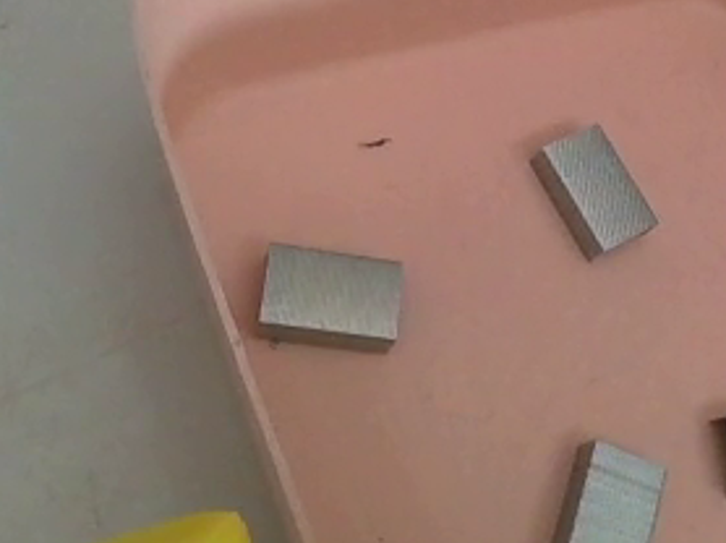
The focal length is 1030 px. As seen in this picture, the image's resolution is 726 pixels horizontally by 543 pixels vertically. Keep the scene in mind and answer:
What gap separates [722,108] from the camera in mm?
183

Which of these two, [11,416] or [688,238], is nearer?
[11,416]

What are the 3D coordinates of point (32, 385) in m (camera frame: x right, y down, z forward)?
(-0.042, 0.014, 0.144)

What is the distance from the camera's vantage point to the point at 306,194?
0.16 m

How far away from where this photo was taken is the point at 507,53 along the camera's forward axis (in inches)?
6.90

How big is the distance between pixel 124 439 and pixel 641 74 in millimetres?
107

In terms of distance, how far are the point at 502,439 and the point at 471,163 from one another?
0.147ft

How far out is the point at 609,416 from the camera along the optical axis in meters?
0.16

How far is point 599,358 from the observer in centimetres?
16.2

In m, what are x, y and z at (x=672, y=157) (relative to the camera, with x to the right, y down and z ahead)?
(0.055, -0.020, 0.177)

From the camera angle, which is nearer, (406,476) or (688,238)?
(406,476)

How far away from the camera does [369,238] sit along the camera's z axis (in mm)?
160

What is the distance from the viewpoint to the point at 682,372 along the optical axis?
0.17 meters

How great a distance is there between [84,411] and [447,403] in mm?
50

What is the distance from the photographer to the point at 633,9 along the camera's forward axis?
0.18m

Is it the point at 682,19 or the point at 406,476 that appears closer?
the point at 406,476

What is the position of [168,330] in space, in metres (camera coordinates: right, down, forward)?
(-0.026, 0.008, 0.150)

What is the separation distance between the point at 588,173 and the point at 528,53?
0.085 ft

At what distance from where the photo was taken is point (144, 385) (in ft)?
0.48

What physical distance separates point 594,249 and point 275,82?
57mm

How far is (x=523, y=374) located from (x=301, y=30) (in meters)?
0.06
